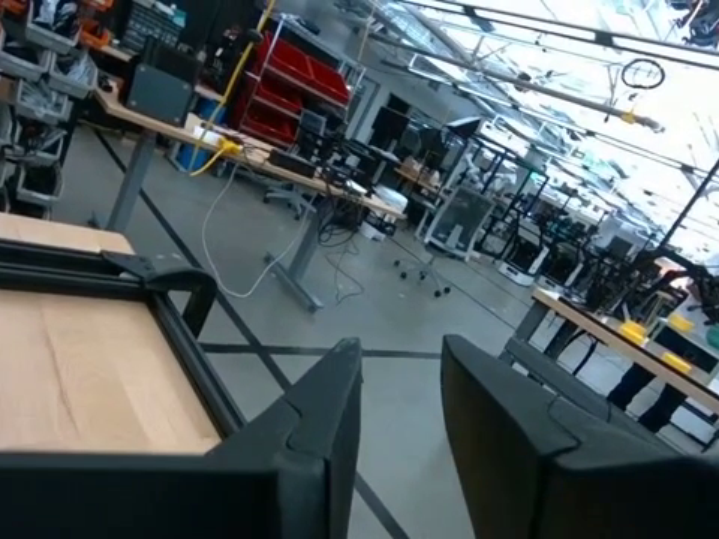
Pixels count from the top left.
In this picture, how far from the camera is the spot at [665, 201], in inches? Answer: The camera is 177.8 in from the spot at [665, 201].
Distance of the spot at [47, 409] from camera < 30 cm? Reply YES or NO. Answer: NO
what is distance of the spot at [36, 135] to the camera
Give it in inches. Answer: 83.4 in.
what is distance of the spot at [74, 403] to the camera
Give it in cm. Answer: Close to 39.7 cm.
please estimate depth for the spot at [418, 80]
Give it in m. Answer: The depth is 5.354 m.
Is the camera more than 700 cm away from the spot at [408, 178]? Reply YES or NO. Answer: NO
